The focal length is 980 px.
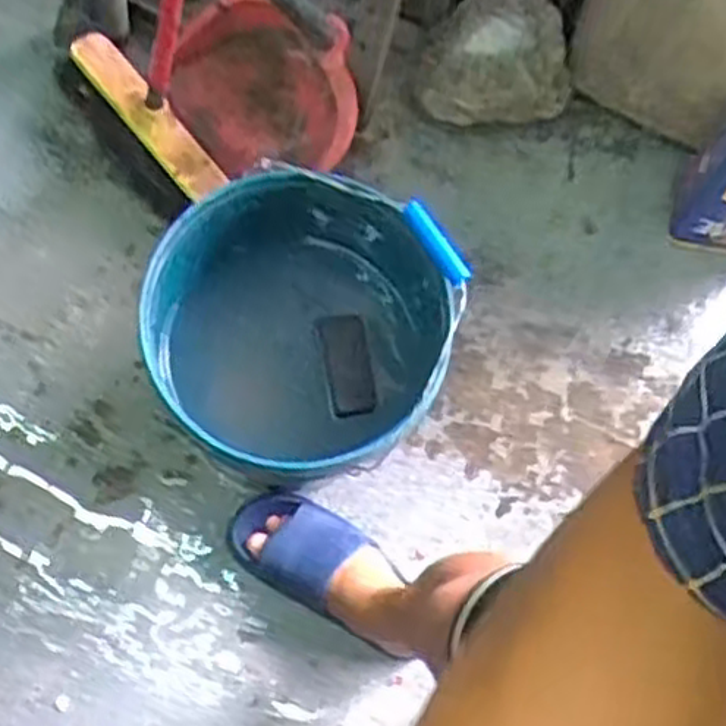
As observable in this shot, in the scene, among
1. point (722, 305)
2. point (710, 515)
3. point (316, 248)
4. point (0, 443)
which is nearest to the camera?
point (710, 515)

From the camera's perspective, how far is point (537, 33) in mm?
1352

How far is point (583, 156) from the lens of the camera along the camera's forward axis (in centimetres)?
140.7

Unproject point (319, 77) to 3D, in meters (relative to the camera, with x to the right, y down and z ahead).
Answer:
(-0.058, -0.367, 1.304)

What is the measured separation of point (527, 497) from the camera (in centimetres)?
126.8

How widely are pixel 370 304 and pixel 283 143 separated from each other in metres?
0.312

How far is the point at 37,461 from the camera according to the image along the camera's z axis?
1.240 m

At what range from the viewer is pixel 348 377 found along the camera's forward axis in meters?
1.117

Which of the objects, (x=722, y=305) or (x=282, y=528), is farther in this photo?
(x=722, y=305)

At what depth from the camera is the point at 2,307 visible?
130.6 centimetres

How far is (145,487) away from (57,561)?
143 mm

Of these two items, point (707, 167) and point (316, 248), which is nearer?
point (316, 248)

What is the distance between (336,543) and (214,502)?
164mm

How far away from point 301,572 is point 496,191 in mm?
587

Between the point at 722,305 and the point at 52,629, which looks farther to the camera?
the point at 722,305

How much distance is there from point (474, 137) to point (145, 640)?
2.679ft

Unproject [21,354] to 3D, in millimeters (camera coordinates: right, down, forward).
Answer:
(-452, -12, 1284)

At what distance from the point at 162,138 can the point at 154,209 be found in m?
0.104

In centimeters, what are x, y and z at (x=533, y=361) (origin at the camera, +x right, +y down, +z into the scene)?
(22.6, -0.1, 133.1)

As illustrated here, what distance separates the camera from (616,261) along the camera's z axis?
4.568ft

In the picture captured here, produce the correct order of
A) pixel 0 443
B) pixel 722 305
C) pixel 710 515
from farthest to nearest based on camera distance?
pixel 722 305, pixel 0 443, pixel 710 515

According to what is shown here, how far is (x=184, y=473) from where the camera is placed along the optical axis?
1243 mm

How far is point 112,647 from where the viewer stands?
1.169m
